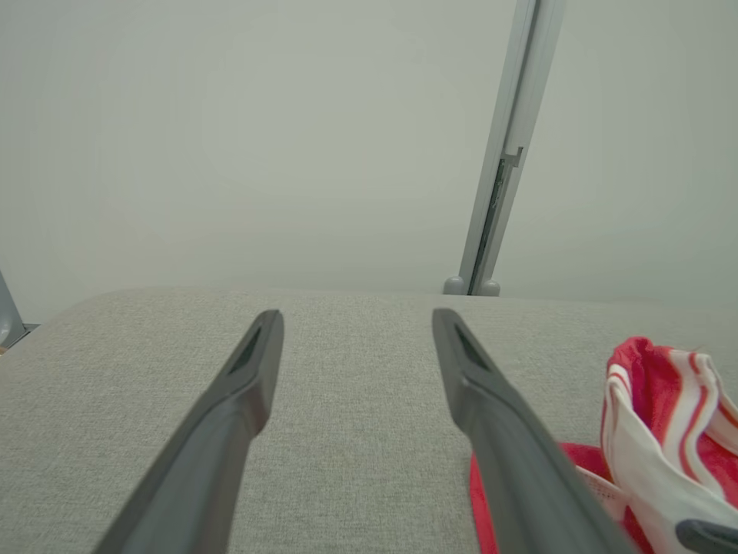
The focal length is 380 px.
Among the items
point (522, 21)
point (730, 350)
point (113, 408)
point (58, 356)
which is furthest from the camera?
point (522, 21)

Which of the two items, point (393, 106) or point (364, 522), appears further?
point (393, 106)

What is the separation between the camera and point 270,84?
0.633 metres

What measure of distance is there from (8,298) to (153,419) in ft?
2.758

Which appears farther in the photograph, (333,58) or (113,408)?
(333,58)

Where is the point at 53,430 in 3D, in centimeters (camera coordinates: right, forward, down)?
(-21.6, 24.3, 10.5)

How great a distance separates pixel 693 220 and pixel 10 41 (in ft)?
4.159

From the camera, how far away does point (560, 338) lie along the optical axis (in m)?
0.377

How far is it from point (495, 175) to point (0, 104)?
886 millimetres

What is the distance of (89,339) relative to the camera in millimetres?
341

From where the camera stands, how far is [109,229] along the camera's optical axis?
73.1 cm

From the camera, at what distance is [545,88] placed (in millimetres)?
640

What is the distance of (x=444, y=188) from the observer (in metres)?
0.721

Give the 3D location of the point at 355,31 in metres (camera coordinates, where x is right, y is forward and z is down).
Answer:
(-0.021, 0.605, -0.391)

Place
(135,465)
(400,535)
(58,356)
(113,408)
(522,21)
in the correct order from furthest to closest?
1. (522,21)
2. (58,356)
3. (113,408)
4. (135,465)
5. (400,535)

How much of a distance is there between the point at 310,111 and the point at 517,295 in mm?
561

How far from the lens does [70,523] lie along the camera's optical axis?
0.188 m

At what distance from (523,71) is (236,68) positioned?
47.8cm

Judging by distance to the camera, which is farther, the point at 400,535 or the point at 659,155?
the point at 659,155

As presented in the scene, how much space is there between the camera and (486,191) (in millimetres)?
730

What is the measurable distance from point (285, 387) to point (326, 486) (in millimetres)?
91

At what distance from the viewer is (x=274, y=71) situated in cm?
62.5

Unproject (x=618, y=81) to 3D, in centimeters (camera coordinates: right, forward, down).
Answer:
(42.1, 63.2, -33.1)
